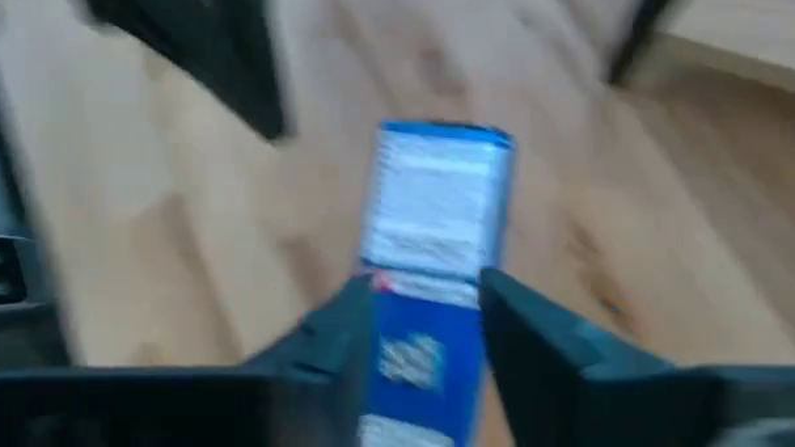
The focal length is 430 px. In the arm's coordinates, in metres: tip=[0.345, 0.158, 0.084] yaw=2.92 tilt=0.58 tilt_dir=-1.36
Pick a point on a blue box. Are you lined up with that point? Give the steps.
Blue box: pixel (436, 231)
Going straight down, the gripper lands at: (440, 284)
Gap right in the image ≈ -0.001 m
Gap up in the image ≈ 0.016 m
Image right, in the arm's axes = (cos(yaw), sin(yaw)) = (cos(2.92), sin(2.92)) = (-0.976, 0.220)
Image up, in the arm's axes = (-sin(yaw), cos(yaw)) = (-0.220, -0.976)
Move = gap right × image right + gap up × image up = -0.001 × (-0.976, 0.220) + 0.016 × (-0.220, -0.976) = (-0.003, -0.016) m
New position = tip + move = (0.345, 0.158) + (-0.003, -0.016) = (0.342, 0.142) m
Length of the move = √((-0.003)² + (-0.016)²) = 0.016 m
Lined up (within 0.02 m)? 0.016 < 0.02, so yes
